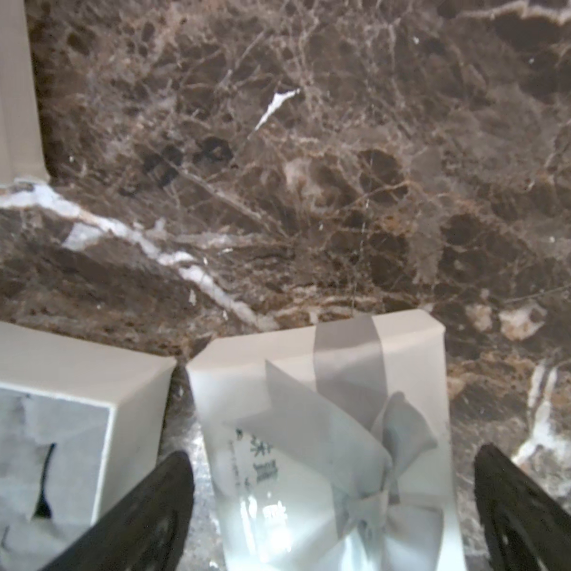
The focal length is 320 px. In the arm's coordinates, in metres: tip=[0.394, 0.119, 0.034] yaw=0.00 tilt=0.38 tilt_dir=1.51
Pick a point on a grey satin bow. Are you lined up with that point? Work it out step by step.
Grey satin bow: pixel (343, 433)
Spot straight below the gripper: (333, 466)
Offset right in the picture ≈ 0.002 m
Offset up in the picture ≈ 0.014 m
Picture right, in the arm's axes = (cos(yaw), sin(yaw)) = (cos(0.00), sin(0.00)) = (1.000, 0.000)
Picture up, in the arm's axes = (-sin(yaw), cos(yaw)) = (0.000, 1.000)
Move = offset right * picture right + offset up * picture up = 0.002 * (1.000, 0.000) + 0.014 * (0.000, 1.000) = (0.002, 0.014) m
New position = tip + move = (0.394, 0.119) + (0.002, 0.014) = (0.396, 0.133) m
Distance to move = sqrt(0.002^2 + 0.014^2) = 0.014 m
Lined up (within 0.02 m)? 0.014 < 0.02, so yes
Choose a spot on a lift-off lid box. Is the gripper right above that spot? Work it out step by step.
Lift-off lid box: pixel (25, 346)
Spot straight below the gripper: (333, 466)
Offset right in the picture ≈ -0.095 m
Offset up in the picture ≈ 0.032 m
Picture right, in the arm's axes = (cos(yaw), sin(yaw)) = (cos(0.00), sin(0.00)) = (1.000, 0.000)
Picture up, in the arm's axes = (-sin(yaw), cos(yaw)) = (0.000, 1.000)
Move = offset right * picture right + offset up * picture up = -0.095 * (1.000, 0.000) + 0.032 * (0.000, 1.000) = (-0.095, 0.032) m
New position = tip + move = (0.394, 0.119) + (-0.095, 0.032) = (0.299, 0.151) m
Distance to move = sqrt((-0.095)^2 + 0.032^2) = 0.100 m
Lined up (within 0.02 m)? 0.100 >= 0.02, so no
